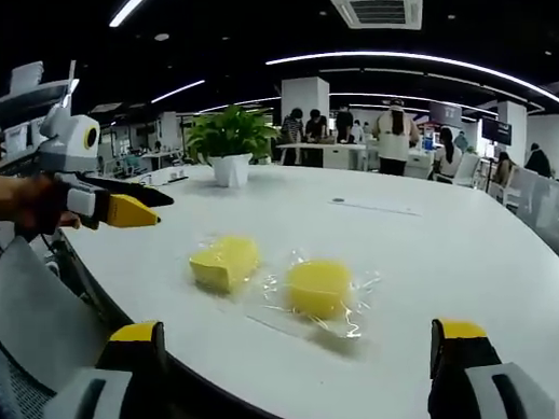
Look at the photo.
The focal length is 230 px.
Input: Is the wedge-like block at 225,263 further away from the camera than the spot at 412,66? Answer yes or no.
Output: No
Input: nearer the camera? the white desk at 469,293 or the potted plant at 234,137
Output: The white desk
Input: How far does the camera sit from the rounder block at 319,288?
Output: Around 0.25 meters
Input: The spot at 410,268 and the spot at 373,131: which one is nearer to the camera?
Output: The spot at 410,268
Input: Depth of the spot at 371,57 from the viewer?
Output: Around 3.65 meters
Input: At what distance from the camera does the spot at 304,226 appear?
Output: Around 0.51 meters
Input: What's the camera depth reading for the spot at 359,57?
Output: Around 3.75 meters
